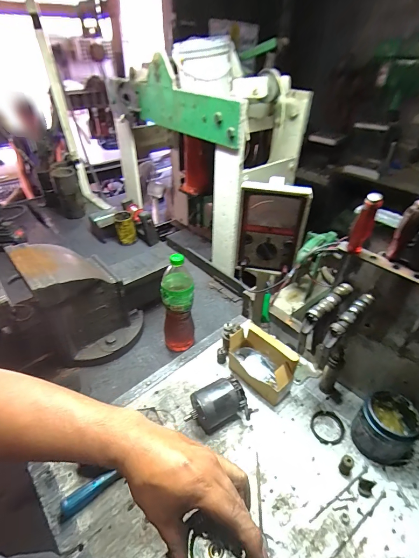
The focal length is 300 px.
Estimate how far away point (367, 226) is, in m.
0.440
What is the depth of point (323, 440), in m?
0.605
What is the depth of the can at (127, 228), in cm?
117.4
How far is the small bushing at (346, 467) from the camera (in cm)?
53.1
